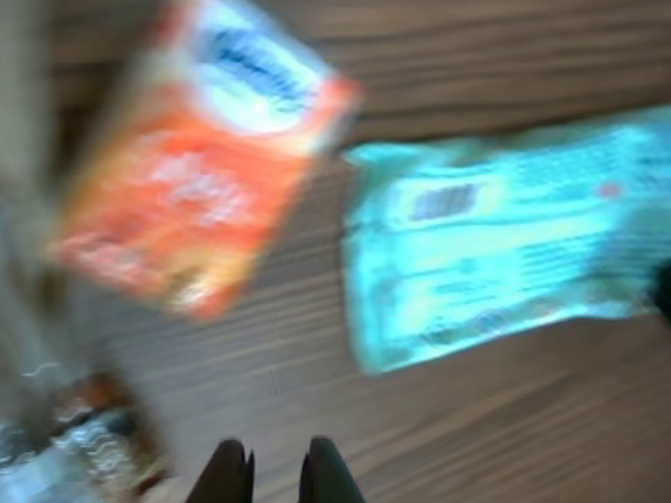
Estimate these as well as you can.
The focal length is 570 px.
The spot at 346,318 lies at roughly 0.204 m from the camera.
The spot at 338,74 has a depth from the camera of 0.169 m.
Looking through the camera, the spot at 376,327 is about 0.200 m away.
